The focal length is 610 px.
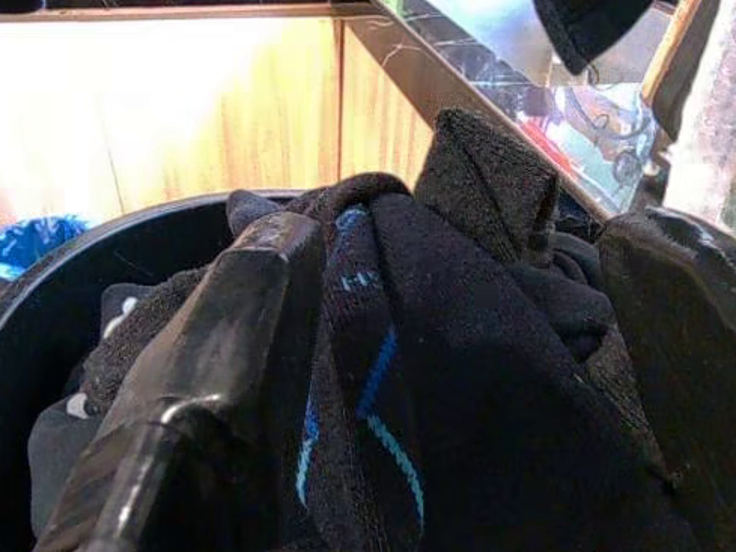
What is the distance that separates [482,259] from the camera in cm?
14.9

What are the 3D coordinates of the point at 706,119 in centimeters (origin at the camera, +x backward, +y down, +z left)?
(-23.1, -6.1, -13.1)

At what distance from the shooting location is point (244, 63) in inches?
42.69

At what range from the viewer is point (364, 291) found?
14.3cm

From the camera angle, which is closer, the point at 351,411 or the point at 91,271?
the point at 351,411

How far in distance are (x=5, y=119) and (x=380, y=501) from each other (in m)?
1.128

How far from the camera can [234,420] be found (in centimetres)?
5.9

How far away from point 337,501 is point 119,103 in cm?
108.4

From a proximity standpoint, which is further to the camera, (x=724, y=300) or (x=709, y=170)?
(x=709, y=170)

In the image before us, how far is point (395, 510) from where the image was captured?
0.120m

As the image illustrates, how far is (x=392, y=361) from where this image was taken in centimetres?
13.2

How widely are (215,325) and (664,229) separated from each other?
0.062 metres

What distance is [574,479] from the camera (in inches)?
4.76

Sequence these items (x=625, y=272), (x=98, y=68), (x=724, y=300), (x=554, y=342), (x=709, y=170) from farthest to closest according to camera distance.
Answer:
1. (x=98, y=68)
2. (x=709, y=170)
3. (x=554, y=342)
4. (x=625, y=272)
5. (x=724, y=300)

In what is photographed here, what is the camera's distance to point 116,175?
1.134m

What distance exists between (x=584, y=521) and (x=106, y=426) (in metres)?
0.094

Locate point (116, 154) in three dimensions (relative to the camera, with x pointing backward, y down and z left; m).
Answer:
(-1.109, -0.223, 0.459)

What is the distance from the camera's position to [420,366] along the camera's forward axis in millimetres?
135

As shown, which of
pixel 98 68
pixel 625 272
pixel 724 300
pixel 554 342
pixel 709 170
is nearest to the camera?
pixel 724 300

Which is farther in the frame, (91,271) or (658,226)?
(91,271)

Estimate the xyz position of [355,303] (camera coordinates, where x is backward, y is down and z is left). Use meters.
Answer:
(-0.141, 0.006, 0.003)

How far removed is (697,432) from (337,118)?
3.866ft

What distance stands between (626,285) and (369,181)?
0.091m
